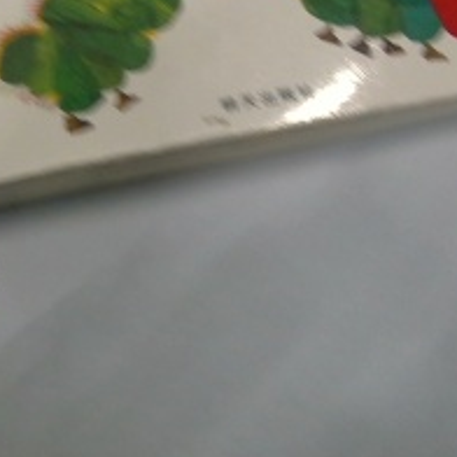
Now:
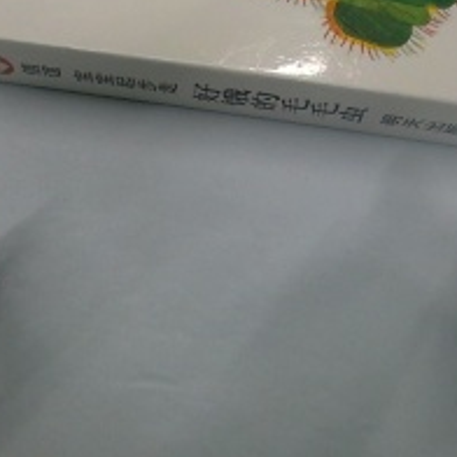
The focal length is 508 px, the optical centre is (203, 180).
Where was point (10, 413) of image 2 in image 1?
out of view
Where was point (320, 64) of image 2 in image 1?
moved
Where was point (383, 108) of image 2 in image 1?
out of view
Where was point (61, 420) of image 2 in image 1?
out of view
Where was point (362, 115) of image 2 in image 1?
out of view
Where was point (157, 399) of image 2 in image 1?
out of view
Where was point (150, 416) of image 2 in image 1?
out of view
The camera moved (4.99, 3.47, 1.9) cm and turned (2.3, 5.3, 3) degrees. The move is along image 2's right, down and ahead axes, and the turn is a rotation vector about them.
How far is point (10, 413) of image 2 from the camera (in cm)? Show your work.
Match in image 1: out of view, so can't triangulate
Depth ≈ 9.2 cm
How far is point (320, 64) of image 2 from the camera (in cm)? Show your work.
Match in image 1: it moved, so can't triangulate
Depth ≈ 11.7 cm
